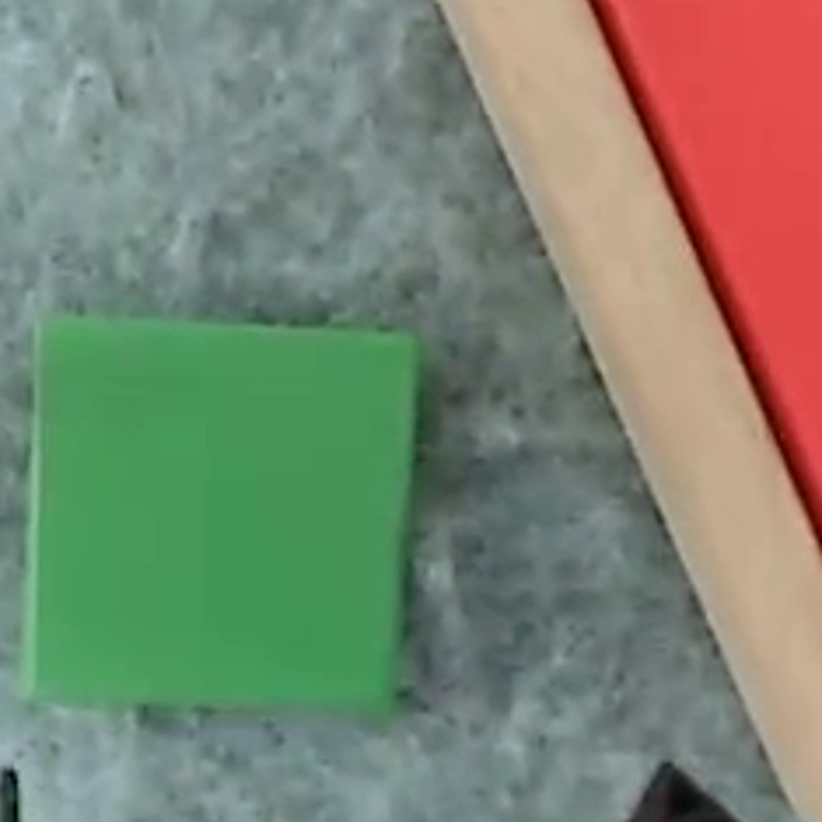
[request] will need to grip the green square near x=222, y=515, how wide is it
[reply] About 3.2 centimeters.
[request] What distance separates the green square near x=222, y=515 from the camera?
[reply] It's roughly 13.5 centimeters from the lens.
